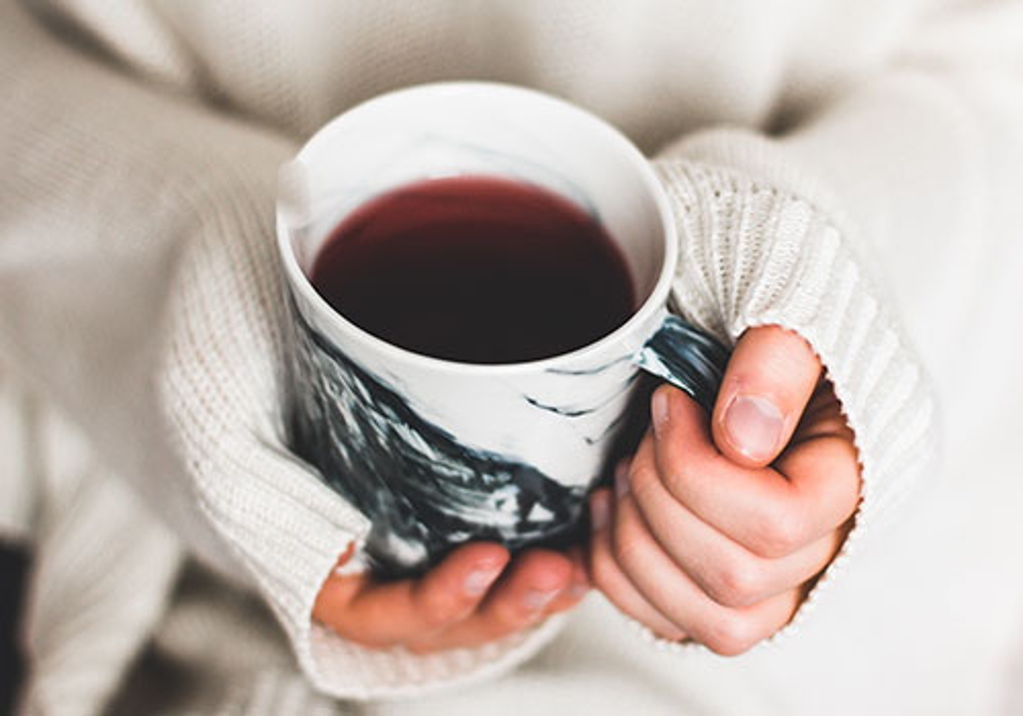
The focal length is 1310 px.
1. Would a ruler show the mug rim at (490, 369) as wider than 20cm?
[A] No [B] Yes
A
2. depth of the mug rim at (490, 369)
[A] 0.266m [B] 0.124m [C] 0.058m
A
